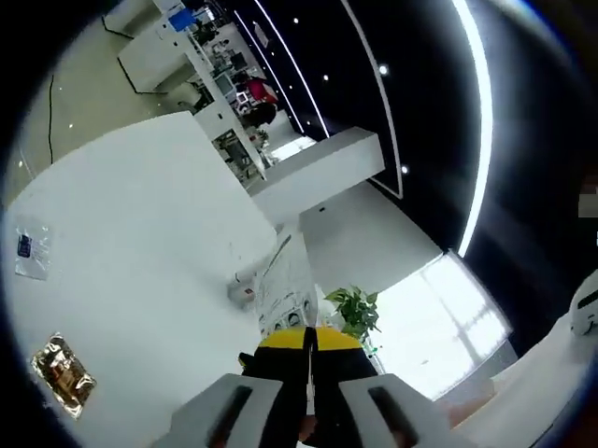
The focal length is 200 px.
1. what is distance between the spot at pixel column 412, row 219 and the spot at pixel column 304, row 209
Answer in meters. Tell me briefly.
Just about 1.82 m.
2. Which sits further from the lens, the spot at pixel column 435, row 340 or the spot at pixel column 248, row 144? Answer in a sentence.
The farther one is the spot at pixel column 248, row 144.
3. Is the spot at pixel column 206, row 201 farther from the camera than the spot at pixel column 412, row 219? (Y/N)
N
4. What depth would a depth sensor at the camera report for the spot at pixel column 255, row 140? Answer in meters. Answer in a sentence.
It's roughly 2.87 m from the lens.
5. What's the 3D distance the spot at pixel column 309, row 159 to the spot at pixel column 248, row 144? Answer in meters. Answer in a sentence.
I'd say 0.92 m.
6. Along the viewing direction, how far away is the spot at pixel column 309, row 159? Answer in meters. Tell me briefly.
2.74 m, roughly.
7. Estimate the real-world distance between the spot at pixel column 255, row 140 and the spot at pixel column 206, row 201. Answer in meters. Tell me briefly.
Straight line: 2.83 m.
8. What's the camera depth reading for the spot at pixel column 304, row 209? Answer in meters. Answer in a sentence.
The camera is 3.06 m from the spot at pixel column 304, row 209.
